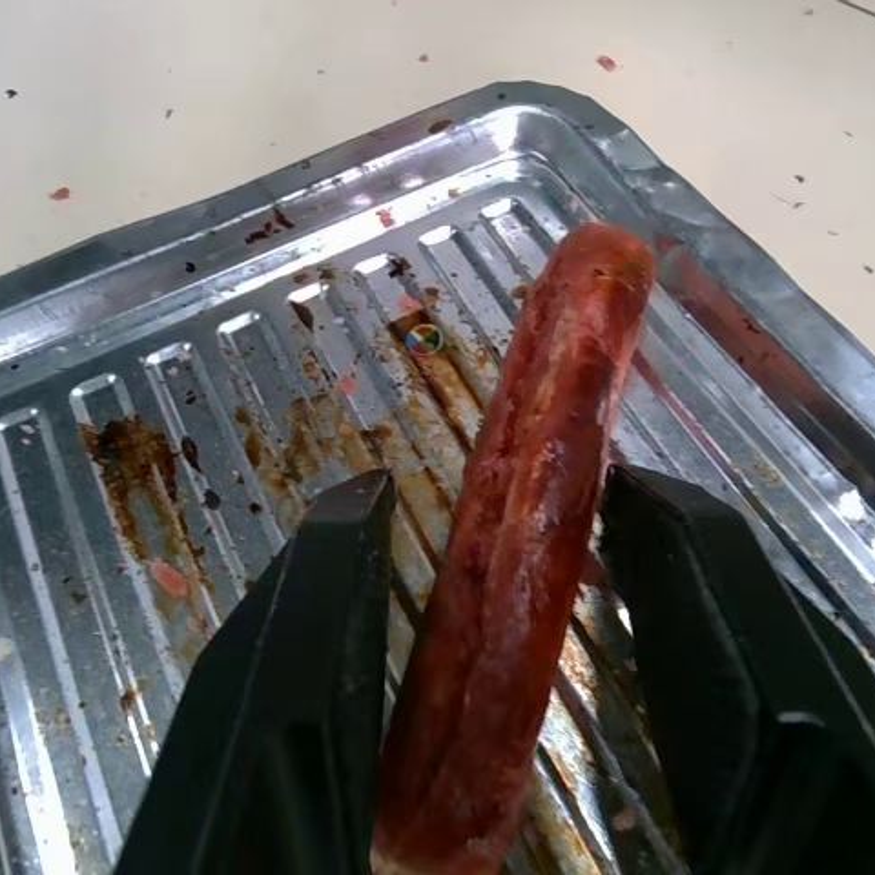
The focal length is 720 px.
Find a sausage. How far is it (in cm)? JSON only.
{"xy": [474, 691], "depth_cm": 7.9}
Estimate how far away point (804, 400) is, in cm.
11.0
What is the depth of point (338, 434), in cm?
11.6
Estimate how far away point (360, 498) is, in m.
0.092
